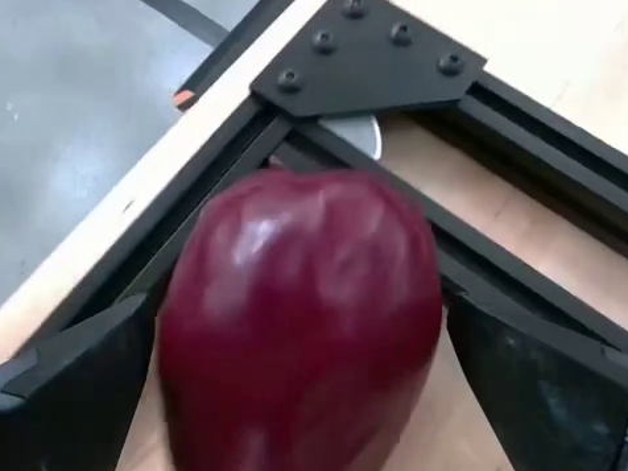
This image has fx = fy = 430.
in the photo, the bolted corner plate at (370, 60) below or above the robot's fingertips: above
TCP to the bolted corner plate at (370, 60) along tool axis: 8.3 cm
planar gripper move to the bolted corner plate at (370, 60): right: 2.7 cm, then up: 6.2 cm
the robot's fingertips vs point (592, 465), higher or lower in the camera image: higher
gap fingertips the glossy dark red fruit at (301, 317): 2.0 cm
